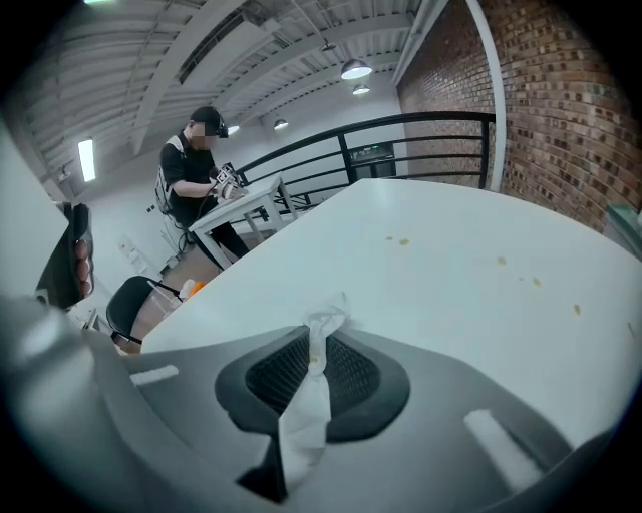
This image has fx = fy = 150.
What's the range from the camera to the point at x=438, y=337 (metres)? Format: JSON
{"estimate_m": 0.076}
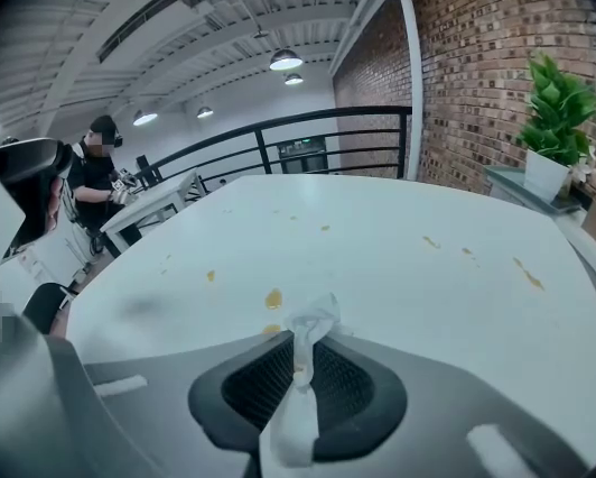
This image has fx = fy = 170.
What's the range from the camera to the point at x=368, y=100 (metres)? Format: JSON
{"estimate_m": 2.146}
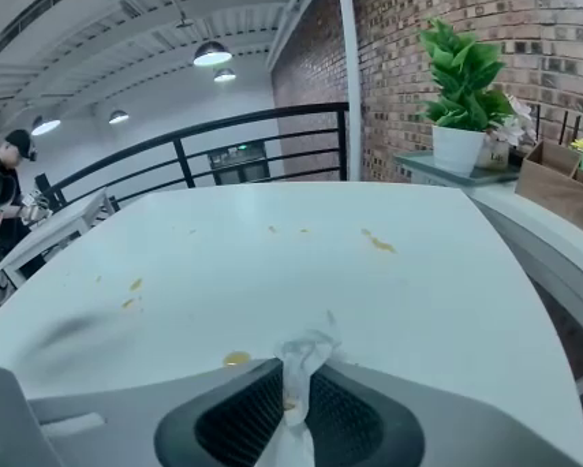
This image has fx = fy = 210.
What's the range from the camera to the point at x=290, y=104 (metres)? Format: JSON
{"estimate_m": 3.715}
